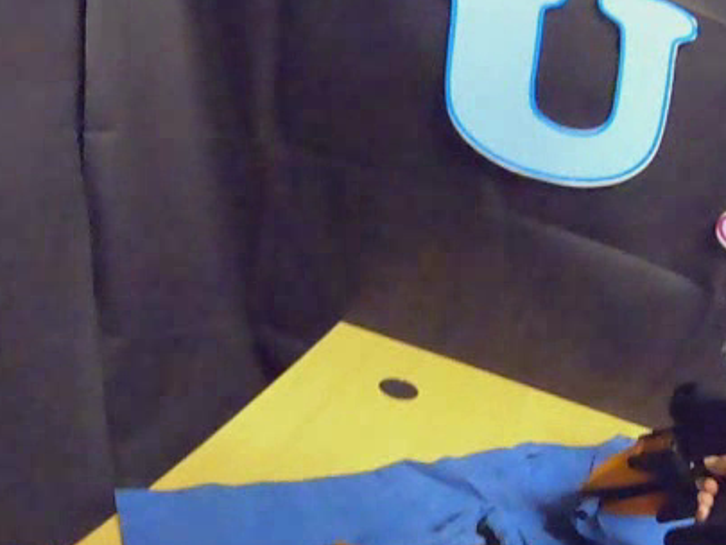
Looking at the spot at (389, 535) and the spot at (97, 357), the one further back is the spot at (97, 357).
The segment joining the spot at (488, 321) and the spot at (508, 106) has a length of thirty-three centimetres.
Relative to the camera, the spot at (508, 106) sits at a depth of sixty-nine centimetres.
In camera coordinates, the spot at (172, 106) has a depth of seventy-five centimetres.
